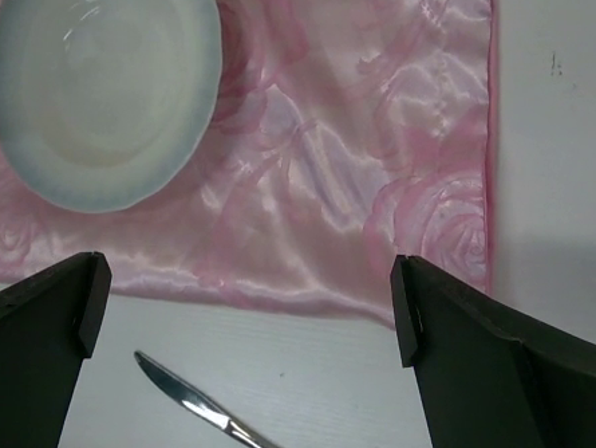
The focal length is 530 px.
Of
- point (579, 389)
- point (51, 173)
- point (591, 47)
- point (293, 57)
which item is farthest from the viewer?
point (51, 173)

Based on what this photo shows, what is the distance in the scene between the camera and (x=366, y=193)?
332mm

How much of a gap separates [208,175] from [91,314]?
236 millimetres

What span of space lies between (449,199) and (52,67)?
1.037 ft

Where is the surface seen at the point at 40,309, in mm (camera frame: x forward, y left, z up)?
(111, 56, -18)

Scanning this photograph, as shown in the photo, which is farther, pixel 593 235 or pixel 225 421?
pixel 225 421

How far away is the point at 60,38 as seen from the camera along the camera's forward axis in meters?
0.40

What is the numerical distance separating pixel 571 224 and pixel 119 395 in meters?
0.34

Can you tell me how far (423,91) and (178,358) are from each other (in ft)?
0.83

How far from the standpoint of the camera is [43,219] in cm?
41.1

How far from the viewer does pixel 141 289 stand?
1.270ft

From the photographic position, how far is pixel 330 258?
33.6 cm

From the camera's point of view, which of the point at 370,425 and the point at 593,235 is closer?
the point at 593,235

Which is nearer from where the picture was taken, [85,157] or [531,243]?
[531,243]

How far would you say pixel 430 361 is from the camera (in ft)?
0.42

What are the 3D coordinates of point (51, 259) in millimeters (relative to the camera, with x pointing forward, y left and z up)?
(405, 195, -28)

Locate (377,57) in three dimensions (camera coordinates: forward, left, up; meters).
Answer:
(0.329, -0.049, 0.105)

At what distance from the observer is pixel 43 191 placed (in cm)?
37.3

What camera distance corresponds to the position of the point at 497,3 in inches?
12.12

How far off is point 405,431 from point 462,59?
23.1 centimetres

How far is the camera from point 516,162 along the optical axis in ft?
1.01

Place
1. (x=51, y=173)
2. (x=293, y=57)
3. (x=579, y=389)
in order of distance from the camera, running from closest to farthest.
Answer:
(x=579, y=389) → (x=293, y=57) → (x=51, y=173)

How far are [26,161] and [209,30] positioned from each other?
0.17m
